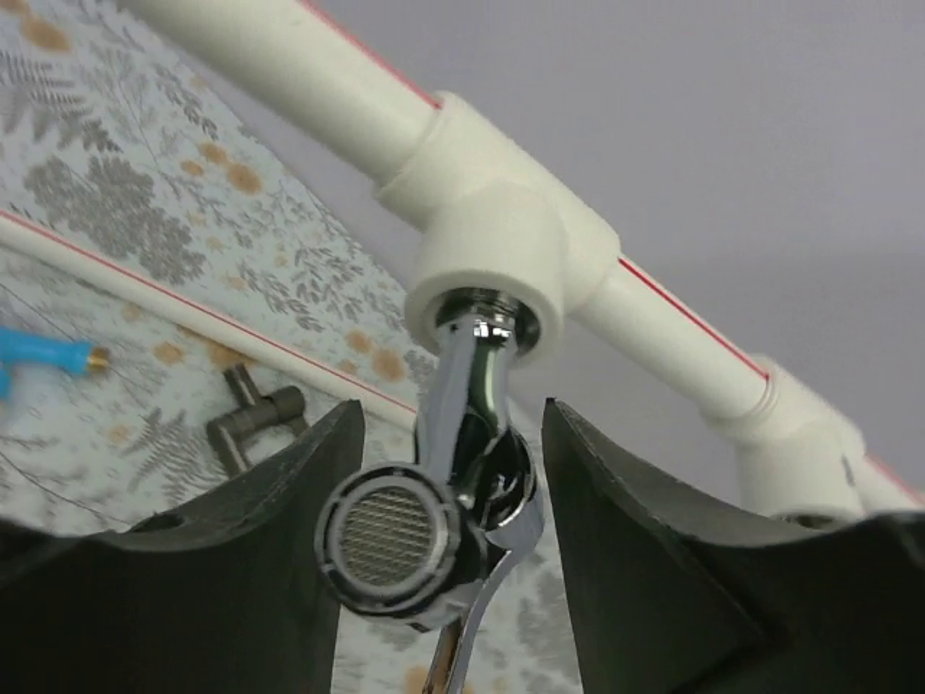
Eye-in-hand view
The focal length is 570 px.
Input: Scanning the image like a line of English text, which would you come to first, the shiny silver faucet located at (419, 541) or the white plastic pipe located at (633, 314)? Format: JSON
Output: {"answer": "the shiny silver faucet"}
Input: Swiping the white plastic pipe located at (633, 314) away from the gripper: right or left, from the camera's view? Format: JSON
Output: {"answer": "right"}
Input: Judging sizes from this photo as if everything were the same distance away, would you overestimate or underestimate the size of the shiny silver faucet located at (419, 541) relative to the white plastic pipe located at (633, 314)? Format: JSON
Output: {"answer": "overestimate"}
